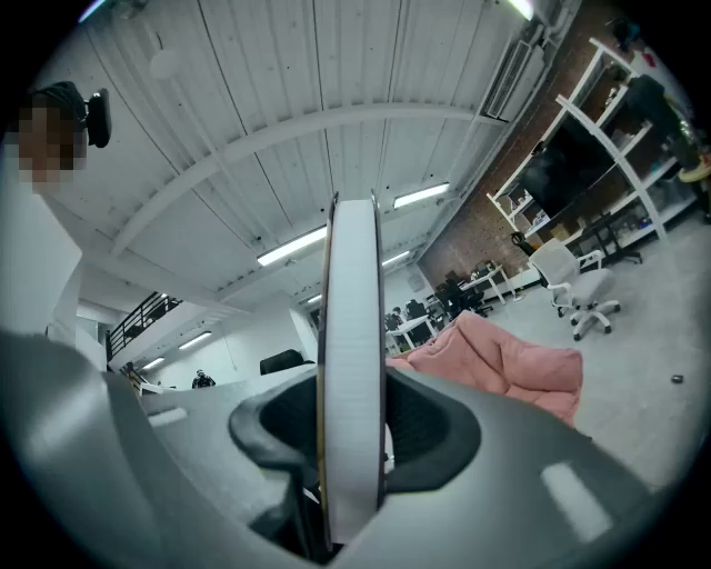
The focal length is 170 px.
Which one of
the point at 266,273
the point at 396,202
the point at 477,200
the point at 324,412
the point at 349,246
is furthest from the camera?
the point at 477,200

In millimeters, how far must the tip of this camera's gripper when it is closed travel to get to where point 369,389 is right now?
32

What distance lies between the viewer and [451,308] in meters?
4.45

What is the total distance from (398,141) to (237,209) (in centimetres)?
233.8

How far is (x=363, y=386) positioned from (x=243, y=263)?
3.29m

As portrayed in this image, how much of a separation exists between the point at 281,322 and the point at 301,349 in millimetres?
850

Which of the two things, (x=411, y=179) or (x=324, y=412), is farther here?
(x=411, y=179)

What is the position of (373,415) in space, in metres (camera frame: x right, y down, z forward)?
(0.009, 0.067, 0.074)

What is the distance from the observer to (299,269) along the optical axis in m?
3.80

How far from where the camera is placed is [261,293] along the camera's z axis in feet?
12.63

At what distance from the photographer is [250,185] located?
1.57m

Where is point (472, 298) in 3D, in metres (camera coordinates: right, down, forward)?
(3.046, 0.324, 3.841)

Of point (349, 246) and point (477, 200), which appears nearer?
point (349, 246)

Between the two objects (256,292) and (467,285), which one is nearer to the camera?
(256,292)

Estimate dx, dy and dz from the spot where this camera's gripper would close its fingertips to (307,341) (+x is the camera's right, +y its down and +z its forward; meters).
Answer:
(-1.277, 1.421, 4.096)

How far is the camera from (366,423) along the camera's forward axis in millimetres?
72

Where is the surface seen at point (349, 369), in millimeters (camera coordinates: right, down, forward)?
(-3, 43, 81)

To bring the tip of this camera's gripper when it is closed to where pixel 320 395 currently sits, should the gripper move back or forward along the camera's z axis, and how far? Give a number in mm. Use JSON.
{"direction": "back", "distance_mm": 29}

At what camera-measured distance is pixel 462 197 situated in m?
3.59

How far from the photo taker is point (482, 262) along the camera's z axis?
3.70 meters

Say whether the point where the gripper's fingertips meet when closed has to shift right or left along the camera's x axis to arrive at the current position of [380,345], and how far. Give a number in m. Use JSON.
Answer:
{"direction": "right", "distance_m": 0.020}

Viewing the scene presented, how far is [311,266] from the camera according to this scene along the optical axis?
3.93 m

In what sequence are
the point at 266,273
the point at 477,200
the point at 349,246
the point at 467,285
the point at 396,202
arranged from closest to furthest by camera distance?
1. the point at 349,246
2. the point at 396,202
3. the point at 266,273
4. the point at 477,200
5. the point at 467,285

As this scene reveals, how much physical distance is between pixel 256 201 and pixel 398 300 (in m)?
4.64

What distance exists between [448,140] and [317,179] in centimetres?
234.0

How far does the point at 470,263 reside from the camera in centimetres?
435.9

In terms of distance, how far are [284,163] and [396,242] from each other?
4.03 metres
